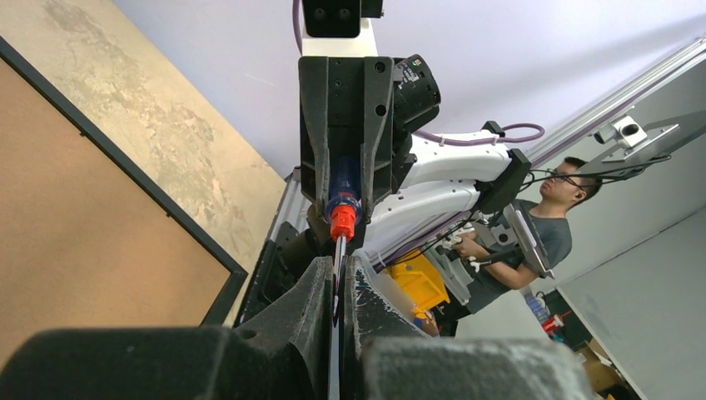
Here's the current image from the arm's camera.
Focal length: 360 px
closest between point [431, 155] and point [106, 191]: Point [106, 191]
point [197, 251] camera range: 15.9 inches
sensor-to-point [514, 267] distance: 60.7 inches
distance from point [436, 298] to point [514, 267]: 28.3 inches
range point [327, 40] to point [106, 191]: 10.3 inches
